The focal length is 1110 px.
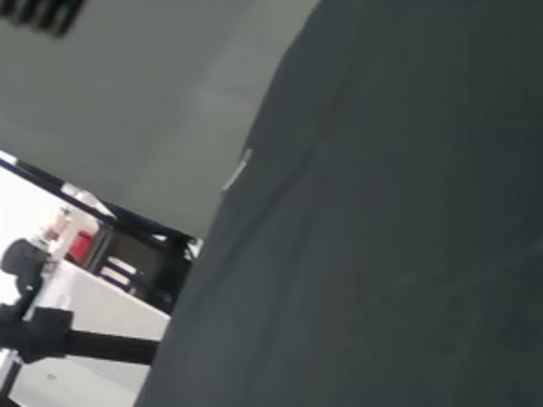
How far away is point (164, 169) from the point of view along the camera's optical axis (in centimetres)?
213.2

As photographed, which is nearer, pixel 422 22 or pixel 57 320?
pixel 422 22

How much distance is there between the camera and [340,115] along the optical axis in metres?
0.591

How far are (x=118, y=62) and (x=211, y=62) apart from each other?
6.80 inches

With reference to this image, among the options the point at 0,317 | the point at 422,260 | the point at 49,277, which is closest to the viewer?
the point at 422,260

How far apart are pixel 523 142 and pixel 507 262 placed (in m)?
0.049

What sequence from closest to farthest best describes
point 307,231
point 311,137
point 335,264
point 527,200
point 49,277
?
point 527,200, point 335,264, point 307,231, point 311,137, point 49,277

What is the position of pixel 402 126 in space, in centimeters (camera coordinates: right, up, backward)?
(5.3, 3.2, -45.9)

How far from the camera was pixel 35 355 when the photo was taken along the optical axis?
77.6 centimetres

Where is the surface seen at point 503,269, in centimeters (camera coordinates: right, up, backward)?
(5.9, -1.7, -28.8)

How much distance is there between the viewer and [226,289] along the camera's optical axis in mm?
635

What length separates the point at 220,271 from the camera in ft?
2.234

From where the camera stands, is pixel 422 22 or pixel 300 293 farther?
pixel 422 22

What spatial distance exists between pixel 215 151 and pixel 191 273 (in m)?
1.287

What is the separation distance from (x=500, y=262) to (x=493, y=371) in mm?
39

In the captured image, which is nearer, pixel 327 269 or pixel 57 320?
pixel 327 269

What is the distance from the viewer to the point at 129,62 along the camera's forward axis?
193.9cm

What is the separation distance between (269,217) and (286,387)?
0.718ft

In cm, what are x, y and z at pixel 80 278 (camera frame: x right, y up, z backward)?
(-46.5, -18.4, -267.9)

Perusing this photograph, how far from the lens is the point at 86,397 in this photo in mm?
2733

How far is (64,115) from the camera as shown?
2070mm

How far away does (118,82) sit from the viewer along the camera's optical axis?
77.87 inches

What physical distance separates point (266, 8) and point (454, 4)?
1318mm
